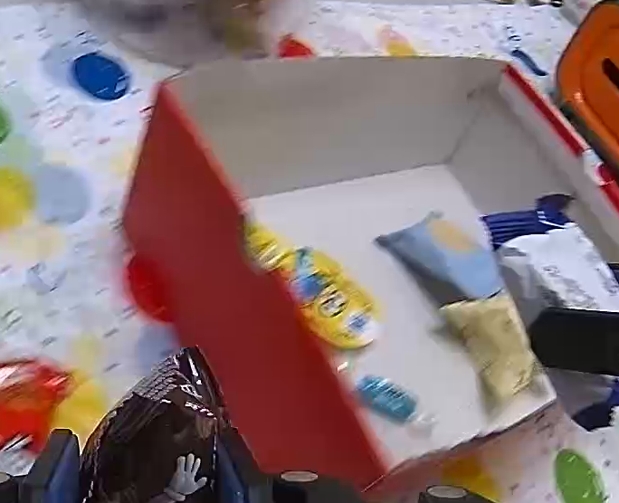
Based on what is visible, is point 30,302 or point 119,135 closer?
point 30,302

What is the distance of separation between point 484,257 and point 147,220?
0.220 metres

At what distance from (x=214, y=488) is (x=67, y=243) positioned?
267 millimetres

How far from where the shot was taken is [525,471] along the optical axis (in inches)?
15.50

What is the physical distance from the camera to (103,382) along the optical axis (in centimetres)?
32.2

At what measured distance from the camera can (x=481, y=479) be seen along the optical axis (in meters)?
0.377

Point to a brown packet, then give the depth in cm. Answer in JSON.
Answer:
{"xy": [157, 460], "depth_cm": 13.1}

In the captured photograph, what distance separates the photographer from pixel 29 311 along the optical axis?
1.083 feet

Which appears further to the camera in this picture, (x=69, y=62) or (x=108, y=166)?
(x=69, y=62)

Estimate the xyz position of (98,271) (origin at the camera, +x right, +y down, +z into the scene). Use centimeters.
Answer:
(-11.6, 1.1, 36.2)

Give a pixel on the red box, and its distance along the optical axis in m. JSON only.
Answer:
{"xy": [224, 307], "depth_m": 0.304}

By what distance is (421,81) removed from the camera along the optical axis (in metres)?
0.440

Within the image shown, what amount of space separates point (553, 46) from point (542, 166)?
1.295ft

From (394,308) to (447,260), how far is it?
46 mm

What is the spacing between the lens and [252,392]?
297 mm

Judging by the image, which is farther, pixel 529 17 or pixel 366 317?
pixel 529 17

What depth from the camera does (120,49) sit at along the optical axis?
48.7 cm

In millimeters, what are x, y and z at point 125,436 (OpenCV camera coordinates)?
(-37, 39, 134)

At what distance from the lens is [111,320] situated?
34.6cm
